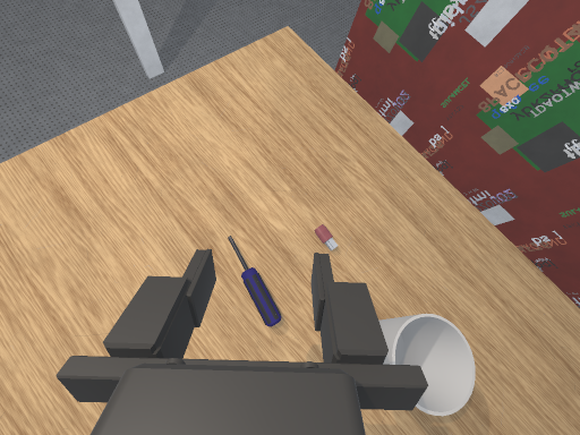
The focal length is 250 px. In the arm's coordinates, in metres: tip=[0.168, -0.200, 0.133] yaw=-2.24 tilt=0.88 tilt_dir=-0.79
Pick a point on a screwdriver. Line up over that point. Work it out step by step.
Screwdriver: pixel (258, 291)
Going straight down, the gripper lands at: (253, 287)
Offset right in the image ≈ 0.007 m
Offset up in the image ≈ -0.005 m
Image right, in the arm's axes = (cos(yaw), sin(yaw)) = (cos(-2.24), sin(-2.24)) = (-0.620, -0.784)
Image up, in the arm's axes = (-sin(yaw), cos(yaw)) = (0.784, -0.620)
Move = offset right * image right + offset up * image up = 0.007 * (-0.620, -0.784) + (-0.005) * (0.784, -0.620) = (-0.008, -0.002) m
New position = tip + move = (0.168, -0.200) + (-0.008, -0.002) = (0.160, -0.202) m
Distance to move = sqrt((-0.008)^2 + (-0.002)^2) = 0.008 m
Lined up to begin with (within 0.02 m)? 0.008 < 0.02, so yes
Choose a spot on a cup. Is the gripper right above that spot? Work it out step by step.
Cup: pixel (435, 359)
Going straight down, the gripper lands at: (253, 287)
Offset right in the image ≈ 0.213 m
Offset up in the image ≈ -0.075 m
Image right, in the arm's axes = (cos(yaw), sin(yaw)) = (cos(-2.24), sin(-2.24)) = (-0.620, -0.784)
Image up, in the arm's axes = (-sin(yaw), cos(yaw)) = (0.784, -0.620)
Move = offset right * image right + offset up * image up = 0.213 * (-0.620, -0.784) + (-0.075) * (0.784, -0.620) = (-0.191, -0.120) m
New position = tip + move = (0.168, -0.200) + (-0.191, -0.120) = (-0.023, -0.320) m
Distance to move = sqrt((-0.191)^2 + (-0.120)^2) = 0.226 m
Lined up (within 0.02 m)? 0.226 >= 0.02, so no
